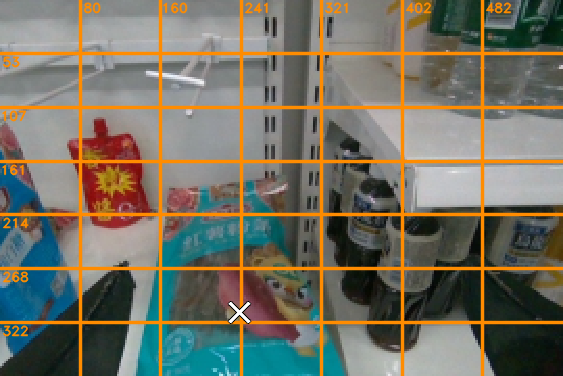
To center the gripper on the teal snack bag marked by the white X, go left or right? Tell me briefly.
Left, as far as I can tell.
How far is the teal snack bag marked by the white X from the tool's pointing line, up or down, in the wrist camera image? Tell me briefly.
Moving 0.256 m down aligns it.
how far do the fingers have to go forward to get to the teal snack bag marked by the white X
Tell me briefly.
About 0.223 m, forward only.
